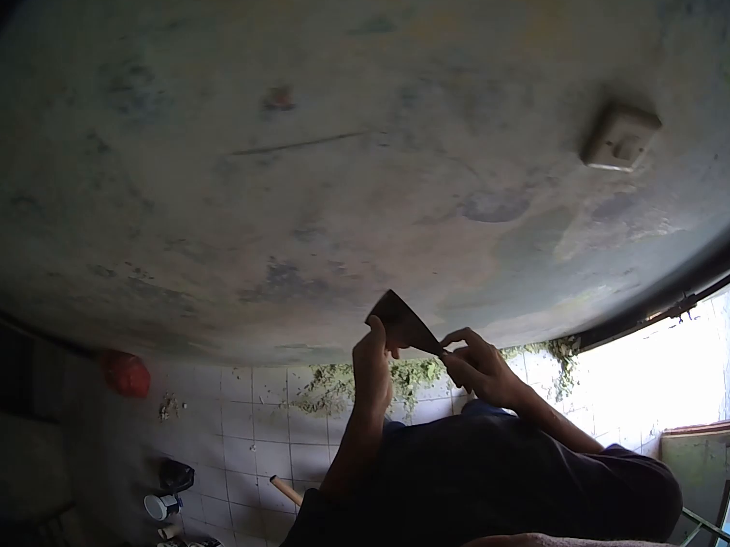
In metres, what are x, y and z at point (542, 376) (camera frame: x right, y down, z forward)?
(0.965, 0.569, 1.347)

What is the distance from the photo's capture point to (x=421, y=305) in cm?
66.1

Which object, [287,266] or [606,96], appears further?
[287,266]

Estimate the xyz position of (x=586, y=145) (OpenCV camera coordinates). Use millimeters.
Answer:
(210, -125, 207)

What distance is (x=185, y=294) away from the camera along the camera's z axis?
53.0cm

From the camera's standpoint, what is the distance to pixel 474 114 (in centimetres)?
19.8

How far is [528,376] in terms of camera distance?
4.465 feet

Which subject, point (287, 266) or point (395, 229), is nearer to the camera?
point (395, 229)

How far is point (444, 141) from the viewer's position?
0.23 meters

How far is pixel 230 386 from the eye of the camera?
4.942 ft

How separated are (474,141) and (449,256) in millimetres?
225

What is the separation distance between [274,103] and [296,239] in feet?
0.66

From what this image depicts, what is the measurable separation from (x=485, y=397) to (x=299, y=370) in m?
1.31

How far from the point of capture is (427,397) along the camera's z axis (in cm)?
140.5

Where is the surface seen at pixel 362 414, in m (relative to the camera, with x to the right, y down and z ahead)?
(-0.005, 0.203, 0.396)

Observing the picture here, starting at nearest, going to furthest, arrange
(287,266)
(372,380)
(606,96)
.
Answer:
(606,96)
(372,380)
(287,266)

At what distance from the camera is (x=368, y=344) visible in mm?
421

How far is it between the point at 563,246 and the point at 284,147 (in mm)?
427

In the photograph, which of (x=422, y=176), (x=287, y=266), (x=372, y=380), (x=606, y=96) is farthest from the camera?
(x=287, y=266)

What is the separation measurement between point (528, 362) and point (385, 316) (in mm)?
1362

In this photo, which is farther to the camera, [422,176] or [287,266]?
[287,266]

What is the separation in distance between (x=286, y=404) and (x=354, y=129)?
1.53 meters

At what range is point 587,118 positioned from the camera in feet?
0.58
